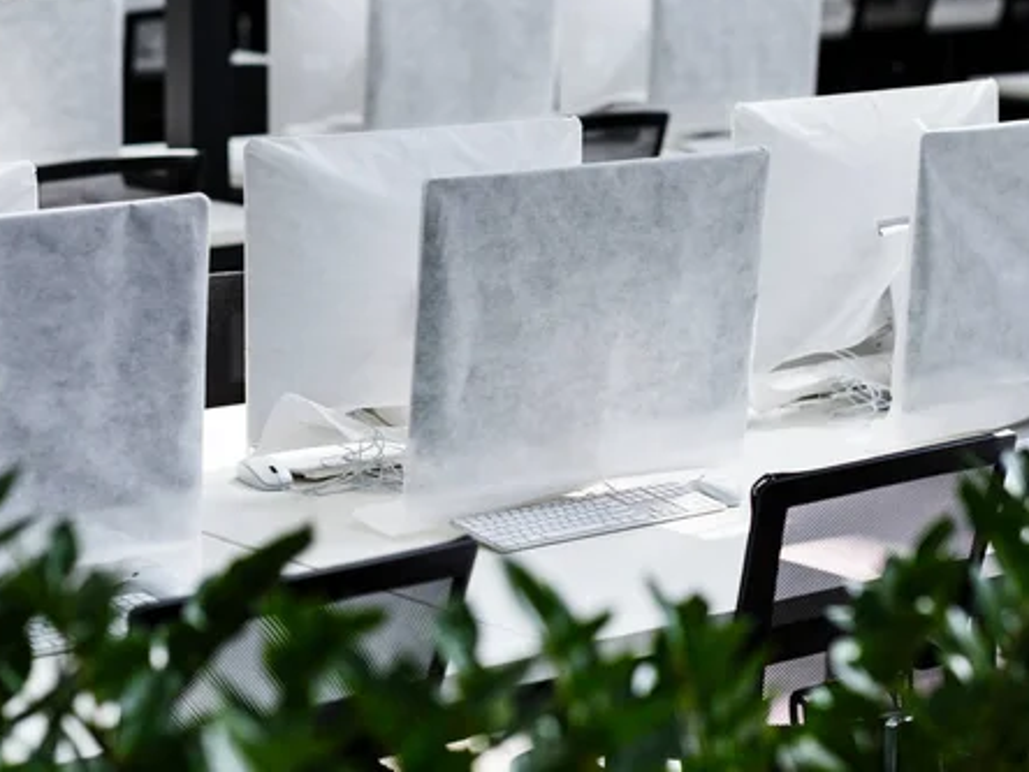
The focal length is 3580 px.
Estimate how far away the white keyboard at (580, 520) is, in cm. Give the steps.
Edges: (472, 538), (732, 489)
True size ~ 30.5 cm
Size in pixels = sqrt((732 - 472)**2 + (538 - 489)**2) = 265 px
Depth = focal length * true size / size in pixels = 3580 * 30.5 / 265 = 412.0 cm
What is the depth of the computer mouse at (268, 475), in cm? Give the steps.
Edges: (235, 476), (293, 476)
True size ~ 6.9 cm
Size in pixels = 293 - 235 = 58 px
Depth = focal length * true size / size in pixels = 3580 * 6.9 / 58 = 425.9 cm
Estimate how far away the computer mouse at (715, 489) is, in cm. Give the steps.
Edges: (698, 478), (743, 501)
True size ~ 6.0 cm
Size in pixels = sqrt((743 - 698)**2 + (501 - 478)**2) = 51 px
Depth = focal length * true size / size in pixels = 3580 * 6.0 / 51 = 421.2 cm
